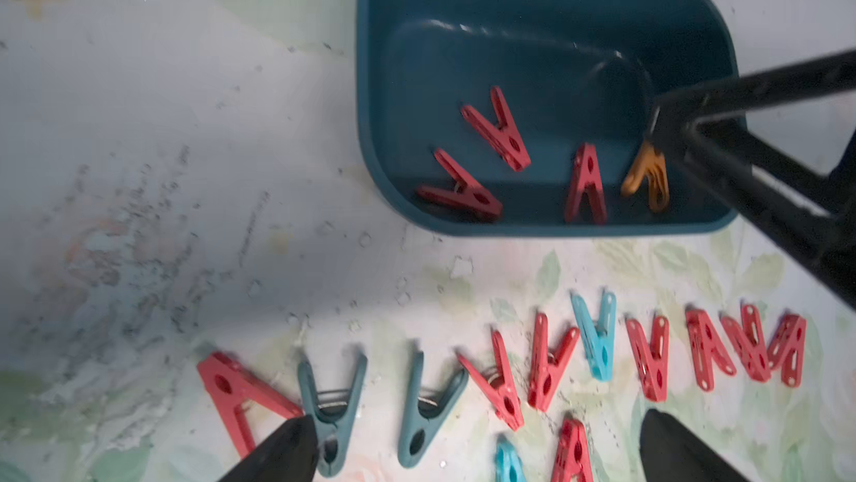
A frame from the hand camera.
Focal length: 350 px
### Please state whether the dark teal storage box at [486, 3] is down or up from the pale teal clothespin at [597, 333] in the image frame.
up

### If the gripper wants to line up with the pale teal clothespin at [597, 333], which way should it move laterally?
right

### To get the red clothespin at [231, 385] over to the pale teal clothespin at [597, 333], would it have to go right or left in the image?
right

### In this photo, with respect to the dark teal storage box at [486, 3], does the red clothespin at [231, 385] appear left or right?
left

### Determine whether a 10cm forward translation of the gripper moves the fingertips beyond the point level with the red clothespin at [231, 385].
yes

